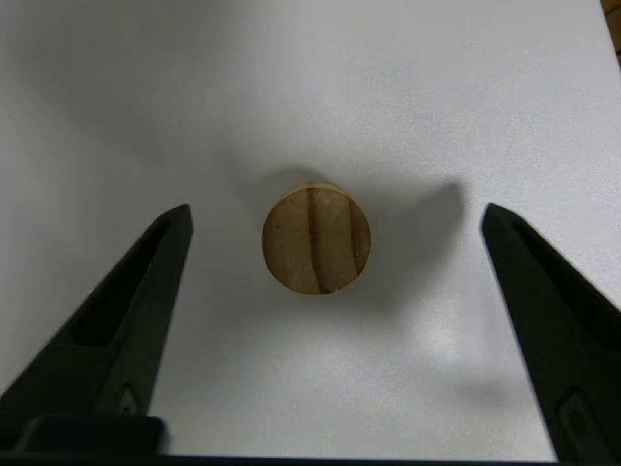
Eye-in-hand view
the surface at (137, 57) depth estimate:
13.7 cm
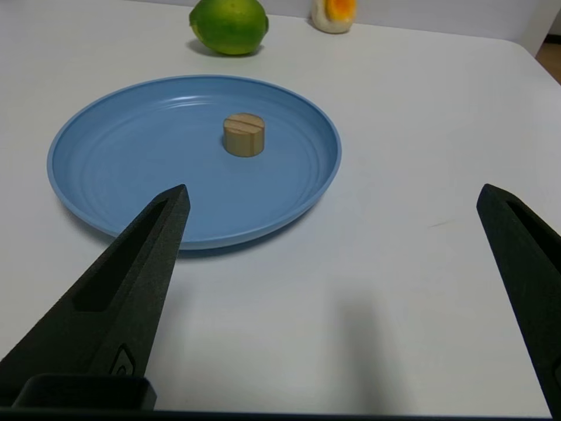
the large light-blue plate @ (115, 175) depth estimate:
27.4 cm
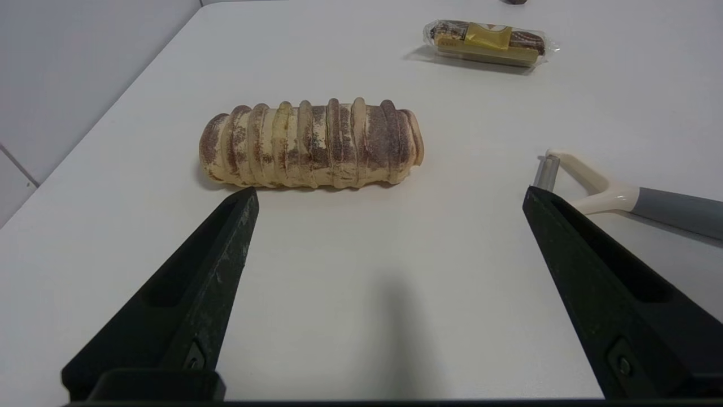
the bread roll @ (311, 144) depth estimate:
26.4 cm
